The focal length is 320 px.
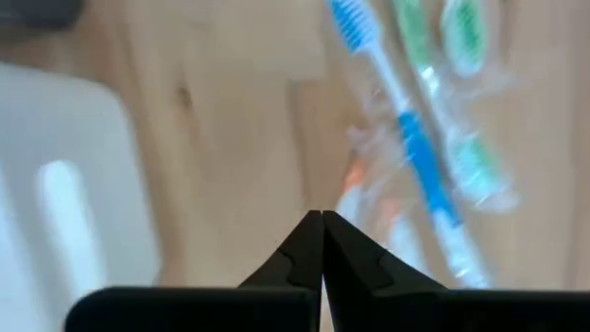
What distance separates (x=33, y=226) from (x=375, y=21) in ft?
0.720

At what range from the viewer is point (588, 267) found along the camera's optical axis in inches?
6.31

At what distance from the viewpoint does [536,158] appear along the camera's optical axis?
0.151 meters

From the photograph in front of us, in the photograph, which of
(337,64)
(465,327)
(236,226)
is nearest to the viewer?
(465,327)

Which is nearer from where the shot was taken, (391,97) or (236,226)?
(391,97)

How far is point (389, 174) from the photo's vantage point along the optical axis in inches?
6.25

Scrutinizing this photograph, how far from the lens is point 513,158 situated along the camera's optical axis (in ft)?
0.497

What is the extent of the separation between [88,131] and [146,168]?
0.118 feet

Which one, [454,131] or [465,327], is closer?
[465,327]

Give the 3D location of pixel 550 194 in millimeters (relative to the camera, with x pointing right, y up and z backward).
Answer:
(124, -14, -154)

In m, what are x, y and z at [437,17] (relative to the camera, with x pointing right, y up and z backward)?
(0.063, 0.066, -0.140)

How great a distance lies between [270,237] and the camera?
173mm

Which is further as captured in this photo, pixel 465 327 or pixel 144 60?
pixel 144 60

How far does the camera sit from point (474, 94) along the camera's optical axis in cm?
14.6

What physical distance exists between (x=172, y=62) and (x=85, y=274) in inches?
5.47

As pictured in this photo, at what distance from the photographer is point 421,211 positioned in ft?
0.530

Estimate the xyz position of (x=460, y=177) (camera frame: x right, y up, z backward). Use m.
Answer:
(0.081, -0.006, -0.155)

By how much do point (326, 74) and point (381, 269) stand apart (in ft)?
0.351

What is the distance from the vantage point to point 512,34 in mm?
140

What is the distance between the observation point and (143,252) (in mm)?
182

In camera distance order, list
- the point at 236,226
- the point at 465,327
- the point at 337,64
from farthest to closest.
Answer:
the point at 236,226
the point at 337,64
the point at 465,327

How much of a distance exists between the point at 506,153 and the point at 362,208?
0.238 feet
